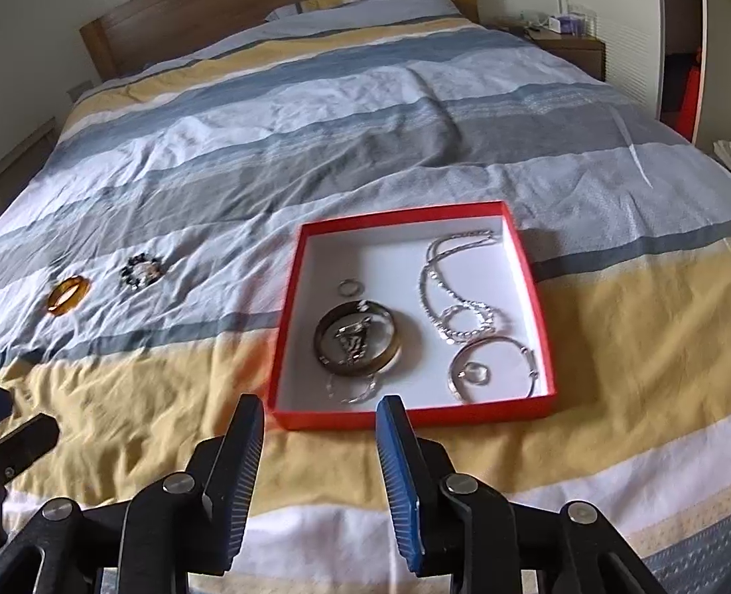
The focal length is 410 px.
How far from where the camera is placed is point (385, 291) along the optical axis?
377mm

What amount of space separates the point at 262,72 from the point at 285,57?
0.444 ft

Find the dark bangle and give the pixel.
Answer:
(357, 344)

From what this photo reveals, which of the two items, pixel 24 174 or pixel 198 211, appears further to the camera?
pixel 24 174

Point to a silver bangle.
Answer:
(493, 367)

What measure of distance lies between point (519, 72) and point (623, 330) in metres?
0.659

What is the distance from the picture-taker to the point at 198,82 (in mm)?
1223

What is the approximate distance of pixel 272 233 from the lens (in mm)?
468

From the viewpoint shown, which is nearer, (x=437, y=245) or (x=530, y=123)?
(x=437, y=245)

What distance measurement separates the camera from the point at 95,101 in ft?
4.150

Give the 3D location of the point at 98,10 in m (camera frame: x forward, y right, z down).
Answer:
(1.305, -1.252, -1.429)

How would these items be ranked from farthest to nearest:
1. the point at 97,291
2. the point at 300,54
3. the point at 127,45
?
the point at 127,45 > the point at 300,54 > the point at 97,291

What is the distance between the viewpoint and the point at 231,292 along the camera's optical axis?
1.351ft

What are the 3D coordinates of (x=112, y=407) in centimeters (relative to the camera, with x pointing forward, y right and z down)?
(32.5, -23.9, 10.6)

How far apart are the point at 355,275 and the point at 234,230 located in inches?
7.75

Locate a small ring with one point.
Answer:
(351,287)

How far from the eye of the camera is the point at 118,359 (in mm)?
372

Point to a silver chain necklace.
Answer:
(424, 288)

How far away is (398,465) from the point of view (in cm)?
8.9

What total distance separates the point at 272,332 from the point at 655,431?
1.090 ft

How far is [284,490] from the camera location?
261 millimetres
